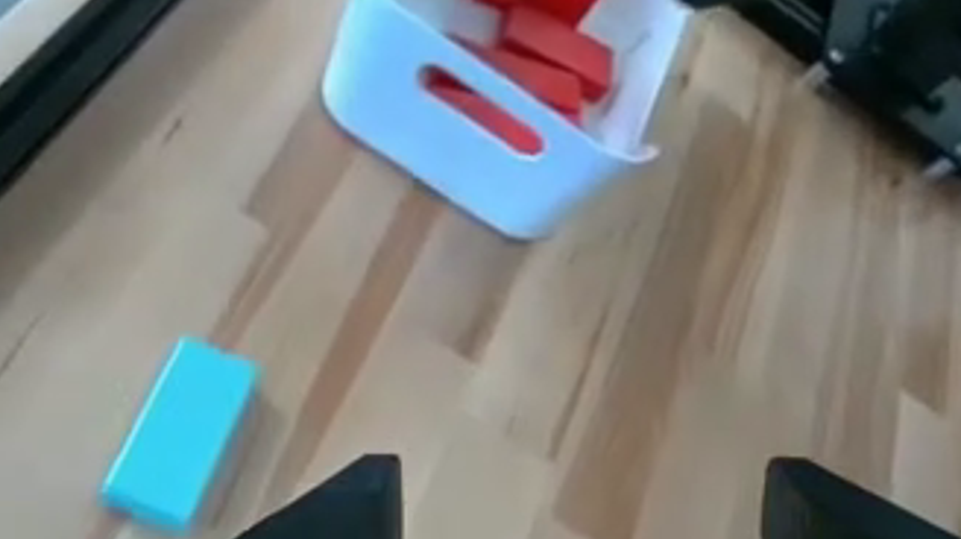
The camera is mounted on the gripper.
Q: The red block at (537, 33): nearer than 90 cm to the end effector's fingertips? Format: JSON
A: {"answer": true}
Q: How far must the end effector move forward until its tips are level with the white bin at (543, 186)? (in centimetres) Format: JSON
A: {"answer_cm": 29.9}
